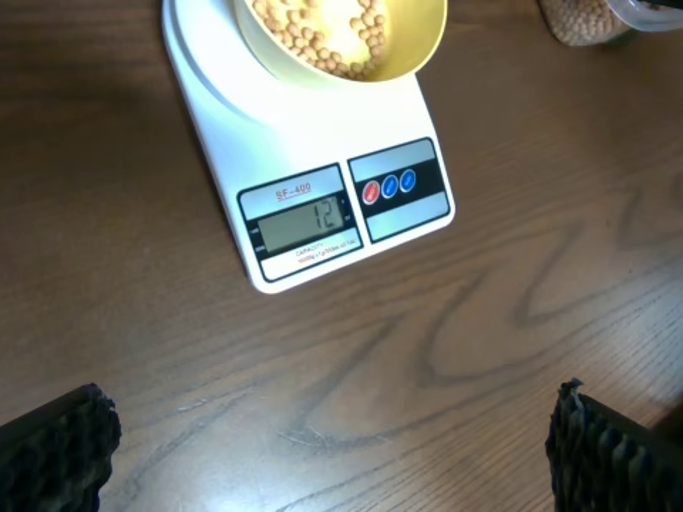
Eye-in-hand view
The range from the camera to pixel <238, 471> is 26.5 cm.
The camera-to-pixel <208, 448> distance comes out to 26.0 cm.
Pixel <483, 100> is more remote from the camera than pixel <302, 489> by 8.8 cm.
